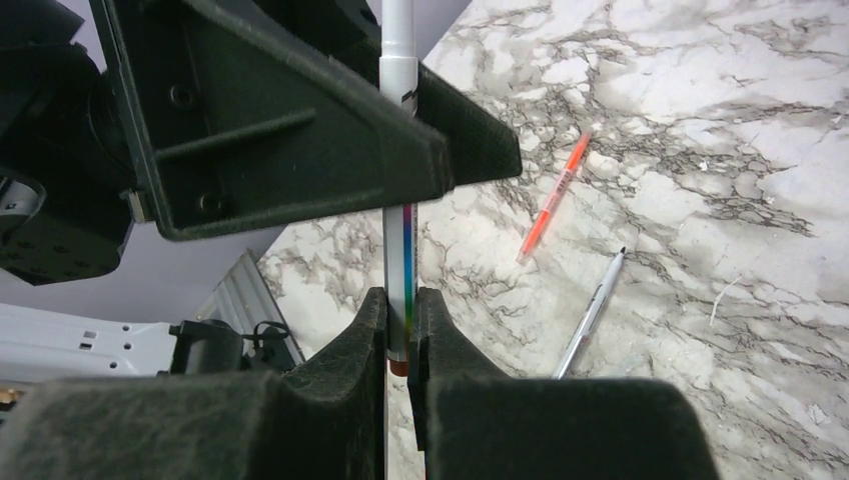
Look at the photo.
Question: Which of the silvery-grey pen at (603, 290) or the orange pen at (567, 174) has the larger y coordinate if y increases upward in the image?
Answer: the orange pen

Question: Turn this photo upside down. Is the gripper then to the left or right of the orange pen at (567, 174)?
Answer: right

Question: Is the pixel column number of the orange pen at (567, 174) lower than that of the image's centre column?
Answer: no

